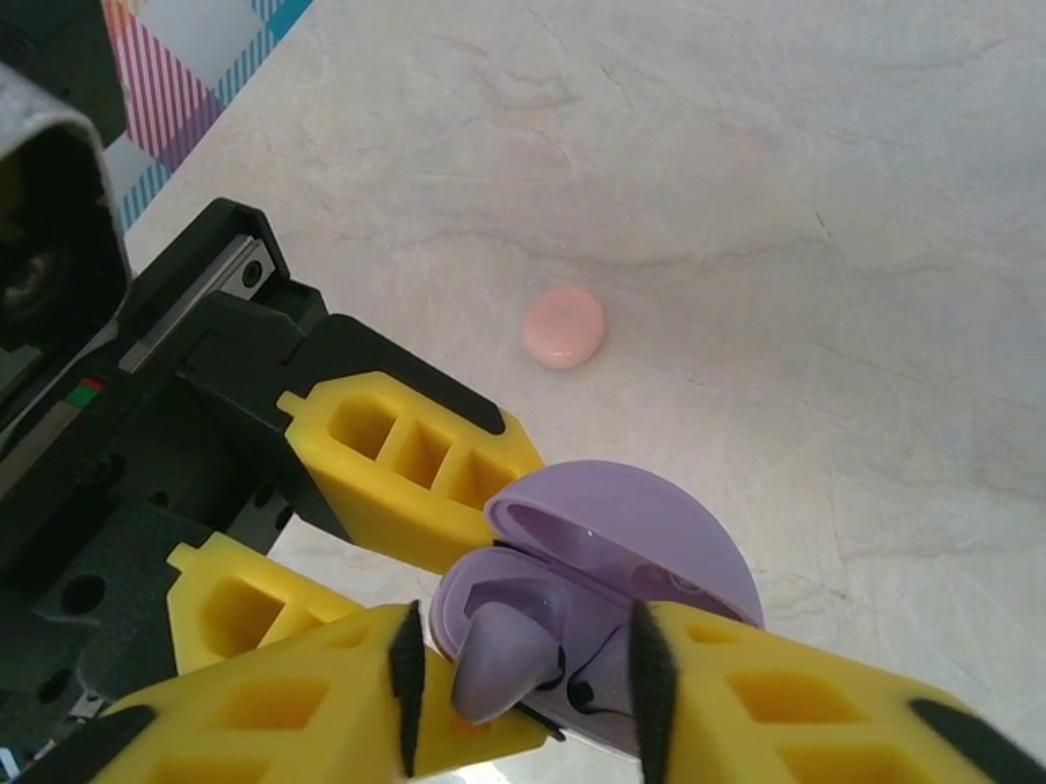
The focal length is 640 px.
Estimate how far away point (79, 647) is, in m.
0.102
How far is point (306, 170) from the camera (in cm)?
52.2
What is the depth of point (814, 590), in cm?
29.8
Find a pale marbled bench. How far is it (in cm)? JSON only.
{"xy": [785, 245], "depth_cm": 35.9}
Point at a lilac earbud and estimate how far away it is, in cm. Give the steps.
Pixel: (499, 636)
Opposite edges: (455, 683), (541, 628)
Size in pixels = √((541 - 455)² + (683 - 628)²) = 102 px
True size ≈ 1.6 cm
Distance from the camera = focal length × true size / size in pixels = 640 × 1.6 / 102 = 10.0 cm
